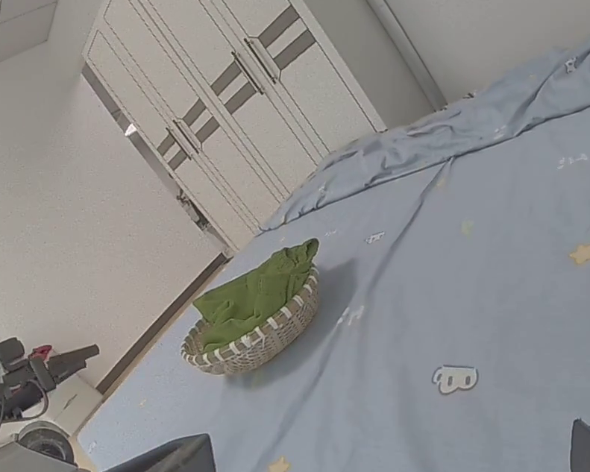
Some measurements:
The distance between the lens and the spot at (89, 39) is 2.28 m.
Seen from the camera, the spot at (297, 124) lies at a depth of 1.81 m.
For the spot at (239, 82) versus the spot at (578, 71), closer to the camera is the spot at (578, 71).
